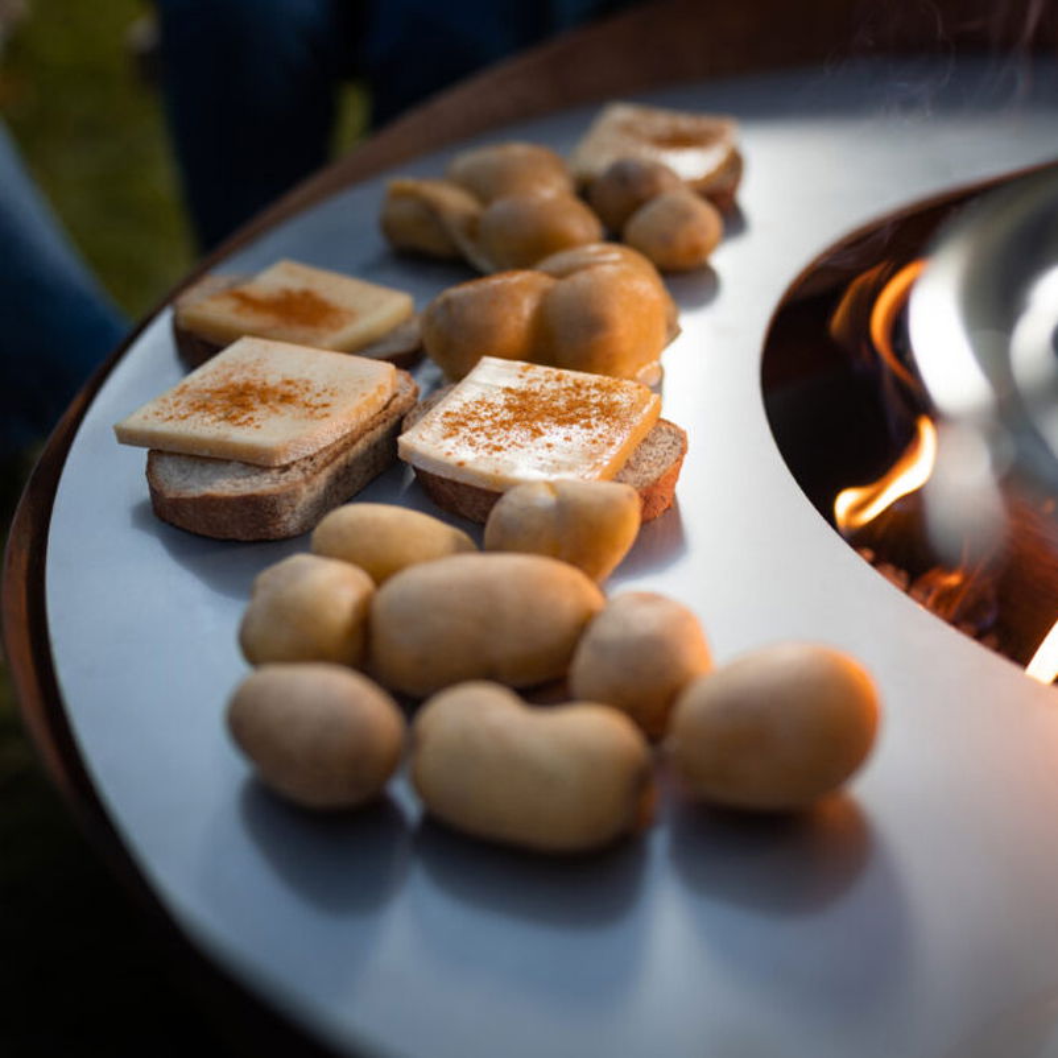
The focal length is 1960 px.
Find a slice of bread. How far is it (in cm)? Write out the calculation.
Position in the image: (636, 471)
Opposite edges: (417, 476), (681, 466)
Span in the image = √((681 - 417)² + (476 - 466)²) = 264 px
Physical span ≈ 9.3 cm
Depth = focal length × physical span / span in the image = 1960 × 9.3 / 264 = 69.0 cm
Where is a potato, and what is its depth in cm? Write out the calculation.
Position in the image: (530, 769)
Opposite edges: (414, 746), (652, 796)
Span in the image = √((652 - 414)² + (796 - 746)²) = 243 px
Physical span ≈ 6.8 cm
Depth = focal length × physical span / span in the image = 1960 × 6.8 / 243 = 54.8 cm
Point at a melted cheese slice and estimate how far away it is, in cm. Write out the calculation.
Position in the image: (264, 404)
Opposite edges: (114, 428), (396, 383)
Span in the image = √((396 - 114)² + (428 - 383)²) = 286 px
Physical span ≈ 10.3 cm
Depth = focal length × physical span / span in the image = 1960 × 10.3 / 286 = 70.6 cm
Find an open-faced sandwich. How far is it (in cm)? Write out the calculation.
Position in the image: (268, 438)
Opposite edges: (147, 472), (416, 396)
Span in the image = √((416 - 147)² + (472 - 396)²) = 280 px
Physical span ≈ 10.0 cm
Depth = focal length × physical span / span in the image = 1960 × 10.0 / 280 = 70.0 cm
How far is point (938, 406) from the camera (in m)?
0.72
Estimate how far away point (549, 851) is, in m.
0.56
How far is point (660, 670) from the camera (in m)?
0.58
